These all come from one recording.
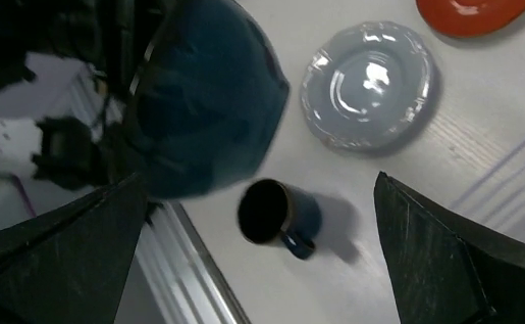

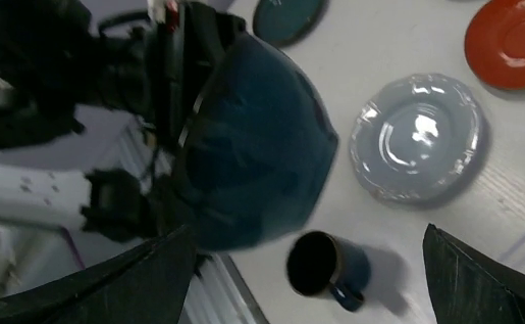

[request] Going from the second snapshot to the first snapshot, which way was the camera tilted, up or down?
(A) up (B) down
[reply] (B) down
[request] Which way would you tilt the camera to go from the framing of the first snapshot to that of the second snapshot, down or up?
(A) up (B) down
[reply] (A) up
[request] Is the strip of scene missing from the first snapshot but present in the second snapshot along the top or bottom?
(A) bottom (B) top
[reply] (B) top
